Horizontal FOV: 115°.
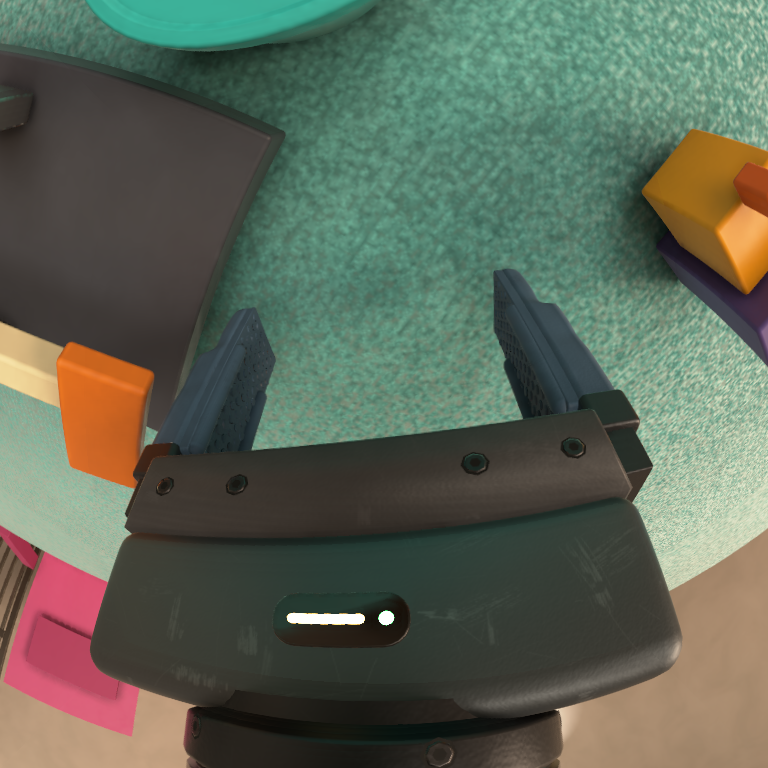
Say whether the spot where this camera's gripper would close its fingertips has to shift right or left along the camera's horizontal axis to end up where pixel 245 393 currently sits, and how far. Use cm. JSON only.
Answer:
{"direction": "left", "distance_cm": 4.6}

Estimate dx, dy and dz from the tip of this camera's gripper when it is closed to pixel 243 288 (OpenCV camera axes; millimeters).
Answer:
(-65, -19, 21)

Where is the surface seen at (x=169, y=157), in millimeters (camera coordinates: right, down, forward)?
(-79, -83, 107)

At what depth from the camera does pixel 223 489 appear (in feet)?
0.214

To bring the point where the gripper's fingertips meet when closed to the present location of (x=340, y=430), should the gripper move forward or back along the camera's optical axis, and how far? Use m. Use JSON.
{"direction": "forward", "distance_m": 0.086}

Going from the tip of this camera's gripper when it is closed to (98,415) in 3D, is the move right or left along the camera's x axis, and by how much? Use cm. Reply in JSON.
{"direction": "left", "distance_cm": 8.3}

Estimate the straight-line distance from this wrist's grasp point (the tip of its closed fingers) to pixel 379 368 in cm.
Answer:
5.7

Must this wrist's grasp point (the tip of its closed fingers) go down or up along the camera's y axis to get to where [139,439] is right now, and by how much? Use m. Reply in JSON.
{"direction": "down", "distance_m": 0.045}

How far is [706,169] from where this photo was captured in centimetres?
9.0

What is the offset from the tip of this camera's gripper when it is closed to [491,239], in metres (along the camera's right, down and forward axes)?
(0.051, -0.037, 0.006)

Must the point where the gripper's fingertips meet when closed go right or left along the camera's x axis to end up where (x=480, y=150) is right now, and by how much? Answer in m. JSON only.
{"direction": "right", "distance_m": 0.042}

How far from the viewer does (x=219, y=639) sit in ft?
0.140

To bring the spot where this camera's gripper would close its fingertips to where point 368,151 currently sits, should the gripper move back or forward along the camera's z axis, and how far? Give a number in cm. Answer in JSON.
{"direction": "back", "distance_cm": 1.8}

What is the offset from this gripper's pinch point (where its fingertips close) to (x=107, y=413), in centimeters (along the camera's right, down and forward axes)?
(-7.9, 3.6, -5.9)

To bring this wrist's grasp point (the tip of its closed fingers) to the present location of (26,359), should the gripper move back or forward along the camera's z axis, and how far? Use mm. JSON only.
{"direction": "back", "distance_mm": 63}

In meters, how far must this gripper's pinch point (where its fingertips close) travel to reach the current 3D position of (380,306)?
0.031

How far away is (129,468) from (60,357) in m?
0.050

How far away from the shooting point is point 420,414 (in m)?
0.228

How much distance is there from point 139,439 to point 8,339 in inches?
2.56

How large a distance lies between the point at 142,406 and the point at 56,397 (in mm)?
44
